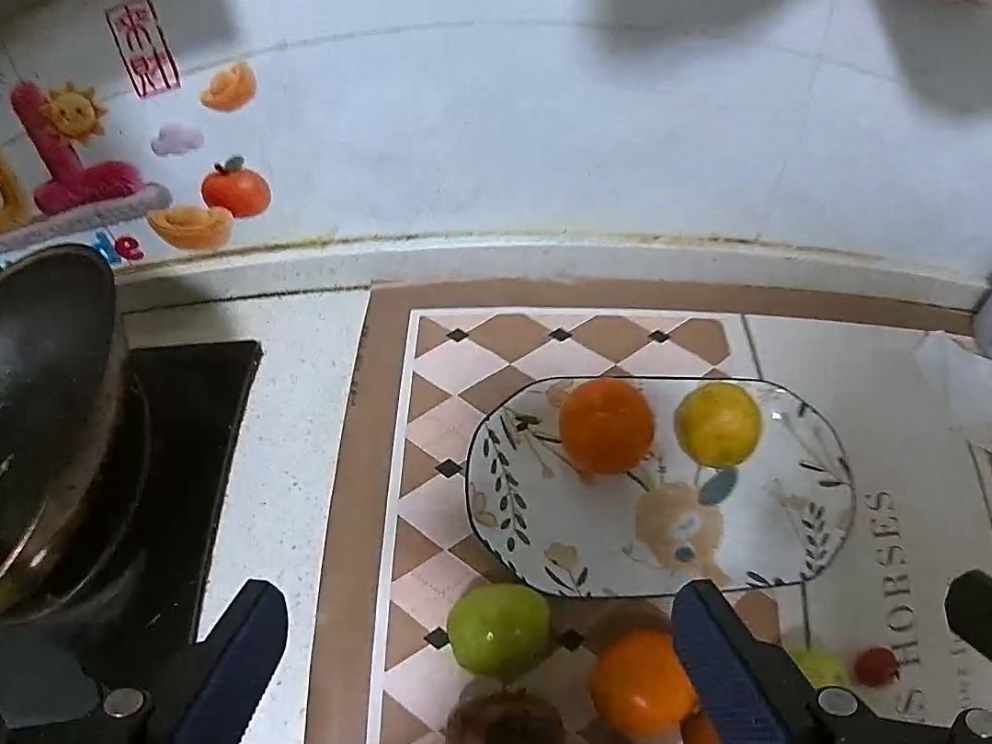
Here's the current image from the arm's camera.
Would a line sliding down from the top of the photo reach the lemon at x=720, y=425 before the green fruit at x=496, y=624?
yes
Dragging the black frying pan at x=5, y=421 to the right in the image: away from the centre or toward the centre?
toward the centre
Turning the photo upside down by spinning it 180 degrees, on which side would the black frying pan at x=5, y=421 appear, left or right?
right
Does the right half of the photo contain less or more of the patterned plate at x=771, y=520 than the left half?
more
